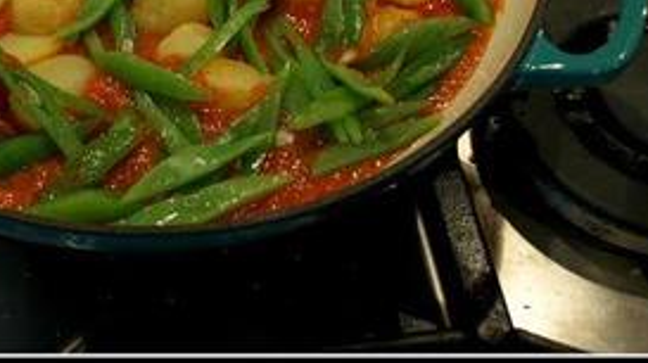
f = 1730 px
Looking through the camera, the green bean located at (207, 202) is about 58.7 centimeters away.
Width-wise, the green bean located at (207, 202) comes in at 1.1 centimeters.
